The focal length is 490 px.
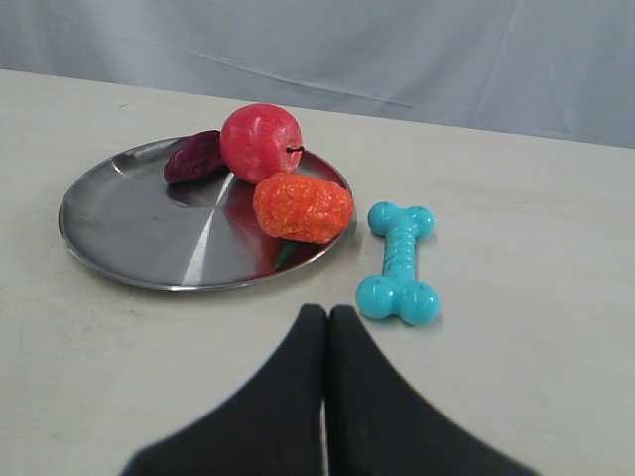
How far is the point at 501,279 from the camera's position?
41.2cm

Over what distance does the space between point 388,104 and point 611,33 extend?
0.430 metres

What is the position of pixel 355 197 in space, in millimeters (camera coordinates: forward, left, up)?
(504, -41, 21)

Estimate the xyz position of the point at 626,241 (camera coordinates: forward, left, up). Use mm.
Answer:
(465, -292, -22)

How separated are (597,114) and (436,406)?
913mm

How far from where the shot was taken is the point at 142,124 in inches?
24.45

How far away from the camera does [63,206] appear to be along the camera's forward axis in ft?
1.438

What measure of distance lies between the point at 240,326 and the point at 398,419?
0.969 feet

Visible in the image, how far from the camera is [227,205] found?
0.476m

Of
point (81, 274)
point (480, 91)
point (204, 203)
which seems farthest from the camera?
point (480, 91)

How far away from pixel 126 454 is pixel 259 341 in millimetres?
105

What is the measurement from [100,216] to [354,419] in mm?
428

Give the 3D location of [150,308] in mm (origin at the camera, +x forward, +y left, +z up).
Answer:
(363, 123, -67)

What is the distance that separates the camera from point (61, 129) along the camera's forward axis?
0.597 metres

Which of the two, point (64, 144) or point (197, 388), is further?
point (64, 144)

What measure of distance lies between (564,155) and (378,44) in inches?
20.27

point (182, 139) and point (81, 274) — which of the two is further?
point (182, 139)

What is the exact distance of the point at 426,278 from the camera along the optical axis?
0.407 metres

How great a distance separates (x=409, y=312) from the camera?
13.83 inches

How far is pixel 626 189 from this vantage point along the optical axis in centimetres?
54.6

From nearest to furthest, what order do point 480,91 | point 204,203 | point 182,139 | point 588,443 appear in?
point 588,443 → point 204,203 → point 182,139 → point 480,91

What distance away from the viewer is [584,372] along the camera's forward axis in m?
0.337
